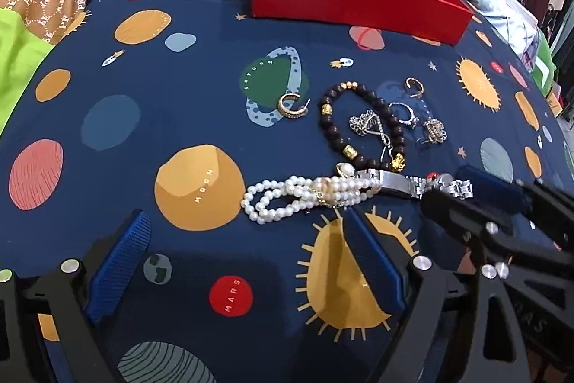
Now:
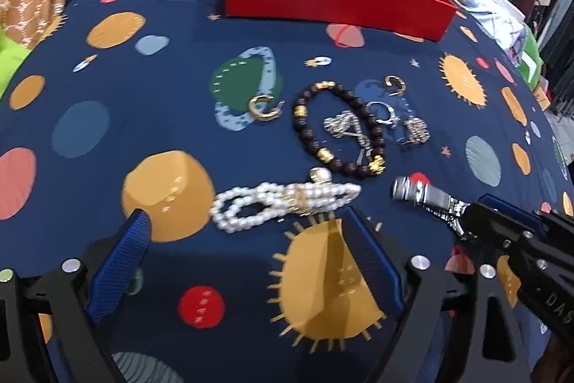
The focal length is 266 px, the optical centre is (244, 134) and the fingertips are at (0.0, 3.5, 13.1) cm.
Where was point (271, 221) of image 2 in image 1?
[299, 213]
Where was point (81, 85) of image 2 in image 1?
[109, 80]
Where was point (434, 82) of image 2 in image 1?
[451, 84]
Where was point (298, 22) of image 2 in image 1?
[322, 24]
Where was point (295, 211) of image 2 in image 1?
[322, 203]
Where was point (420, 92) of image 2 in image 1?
[438, 95]
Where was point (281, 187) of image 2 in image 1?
[309, 181]
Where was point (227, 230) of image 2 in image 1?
[258, 221]
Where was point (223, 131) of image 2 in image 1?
[253, 126]
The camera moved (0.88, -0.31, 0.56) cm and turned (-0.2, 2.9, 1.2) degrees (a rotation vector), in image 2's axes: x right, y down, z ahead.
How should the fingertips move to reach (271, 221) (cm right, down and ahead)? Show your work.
In image 1: (299, 213)
Lens distortion: too large to triangulate
Estimated depth ≈ 12.1 cm
Right of the camera ≈ 1.3 cm
Down from the camera ≈ 4.1 cm
From the fingertips = (right, down, depth) - fingertips = (1.3, 4.1, 12.1) - (0.0, 3.5, 13.1) = (1.3, 0.6, -1.0) cm
Is that point where the fingertips would close? yes
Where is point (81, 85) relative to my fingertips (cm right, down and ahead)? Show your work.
In image 1: (109, 80)
Lens distortion: too large to triangulate
Estimated depth ≈ 16.0 cm
Right of the camera ≈ -11.4 cm
Down from the camera ≈ -3.5 cm
From the fingertips = (right, down, depth) - fingertips = (-11.4, -3.5, 16.0) - (0.0, 3.5, 13.1) = (-11.4, -7.0, 2.9) cm
Is that point where the fingertips would close? no
